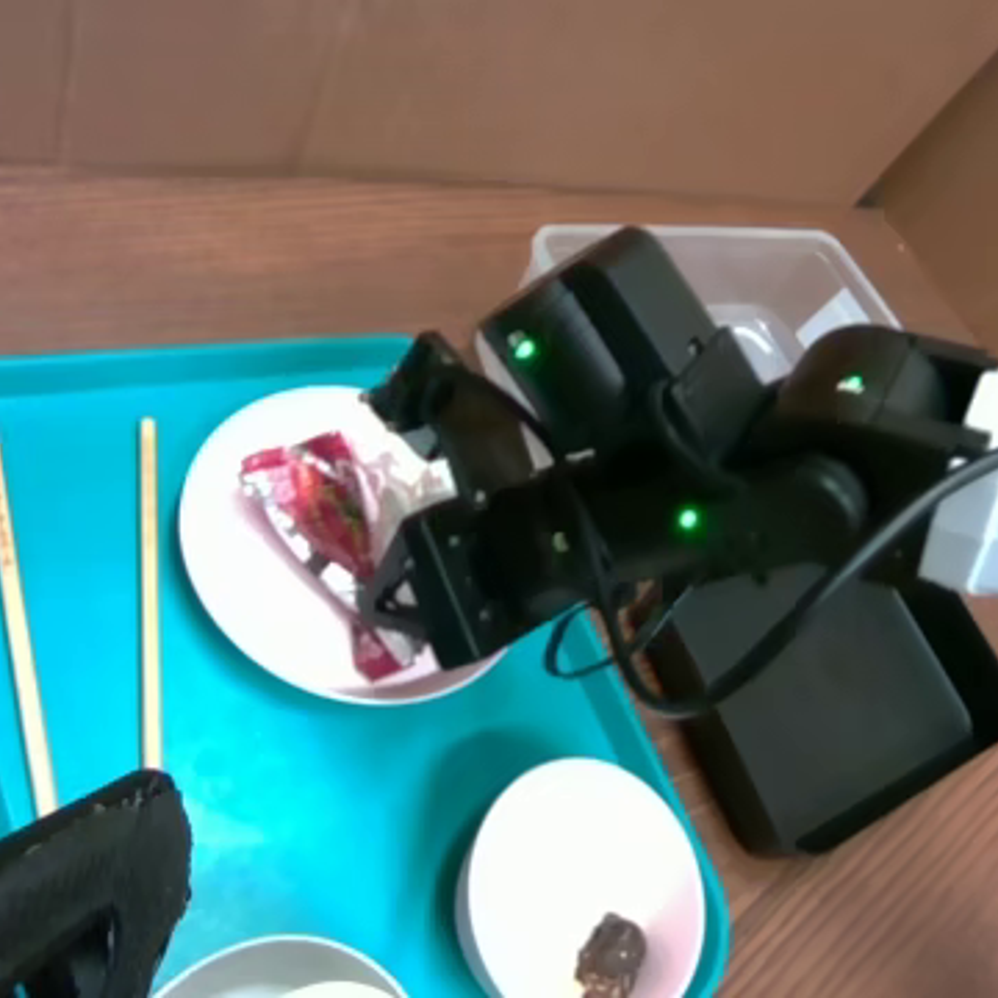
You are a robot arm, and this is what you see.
How much approach distance remains between the fingertips and the teal tray at x=336, y=791?
A. 0.24m
B. 0.11m
Answer:
A
Work out how the tool tip must move in its own frame to touch the small white dish at x=583, y=855.
A. 0.02m left, 0.29m up, 0.26m forward
B. 0.02m left, 0.29m down, 0.26m forward
Answer:
B
Need the left-right offset of the teal tray at x=336, y=791 wrt the fingertips.
A. 0.13m right
B. 0.13m left
Answer:
B
